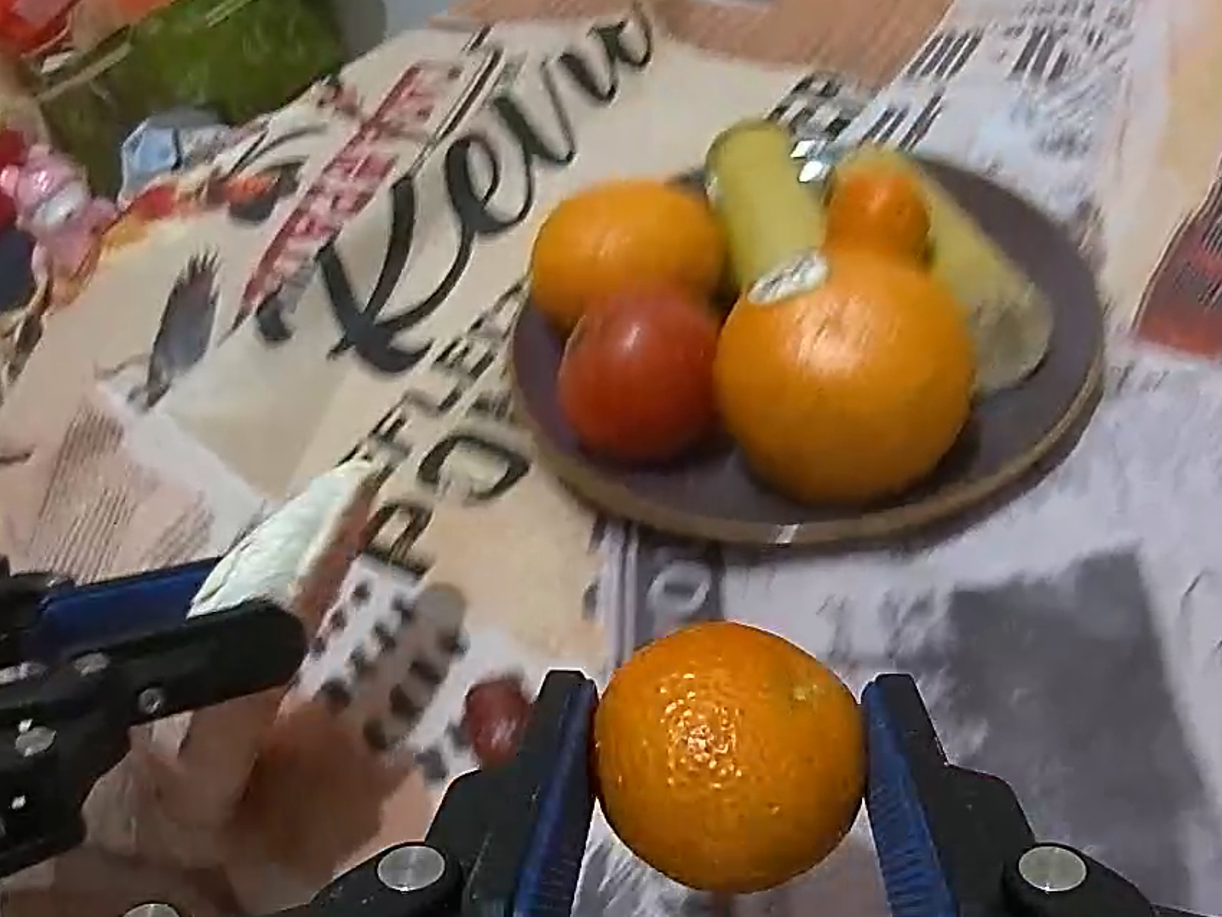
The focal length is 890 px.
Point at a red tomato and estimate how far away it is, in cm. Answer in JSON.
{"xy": [639, 360], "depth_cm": 23.3}
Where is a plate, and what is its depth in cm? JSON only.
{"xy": [1015, 432], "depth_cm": 23.1}
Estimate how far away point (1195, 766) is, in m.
0.18
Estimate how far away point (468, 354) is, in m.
0.31
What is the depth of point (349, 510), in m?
0.18
